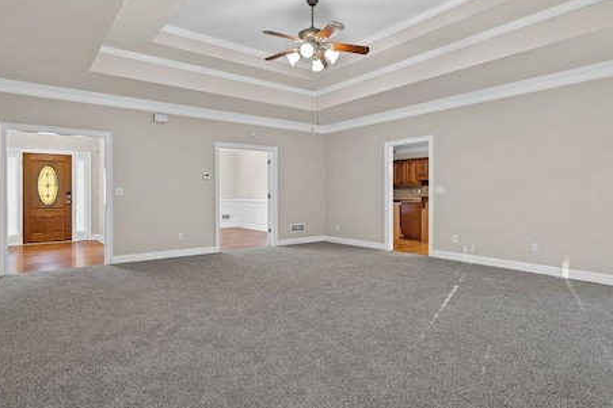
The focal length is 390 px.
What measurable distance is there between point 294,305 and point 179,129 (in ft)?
14.0

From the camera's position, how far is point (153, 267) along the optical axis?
575 centimetres

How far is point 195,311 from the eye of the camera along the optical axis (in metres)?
3.64

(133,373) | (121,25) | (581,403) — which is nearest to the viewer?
(581,403)

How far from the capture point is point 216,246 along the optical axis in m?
7.18

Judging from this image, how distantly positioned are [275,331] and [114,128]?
4.65m

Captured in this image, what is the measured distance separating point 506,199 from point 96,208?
28.1 feet

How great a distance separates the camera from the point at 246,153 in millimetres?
11531

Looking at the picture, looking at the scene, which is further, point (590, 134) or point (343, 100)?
point (343, 100)

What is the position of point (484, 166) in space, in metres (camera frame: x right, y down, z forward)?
(2.66, -0.57, 5.68)

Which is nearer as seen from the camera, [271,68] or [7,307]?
[7,307]

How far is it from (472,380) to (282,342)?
1.29 meters

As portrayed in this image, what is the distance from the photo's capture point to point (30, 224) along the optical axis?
877 centimetres

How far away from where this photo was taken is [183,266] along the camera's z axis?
5813 millimetres

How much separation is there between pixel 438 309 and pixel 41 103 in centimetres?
587

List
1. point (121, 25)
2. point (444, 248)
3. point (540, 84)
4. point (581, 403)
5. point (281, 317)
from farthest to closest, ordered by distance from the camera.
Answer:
1. point (444, 248)
2. point (540, 84)
3. point (121, 25)
4. point (281, 317)
5. point (581, 403)

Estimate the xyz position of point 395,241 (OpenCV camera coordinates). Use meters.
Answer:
(1.95, 0.83, 8.43)

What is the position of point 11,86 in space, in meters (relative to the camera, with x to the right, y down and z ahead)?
(-3.95, -1.59, 5.33)

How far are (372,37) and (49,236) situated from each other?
8.30 metres

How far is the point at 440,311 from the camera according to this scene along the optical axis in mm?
3525

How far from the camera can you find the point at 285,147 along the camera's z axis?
8.03 metres

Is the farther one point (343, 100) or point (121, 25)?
point (343, 100)

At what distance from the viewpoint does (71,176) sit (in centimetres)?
925
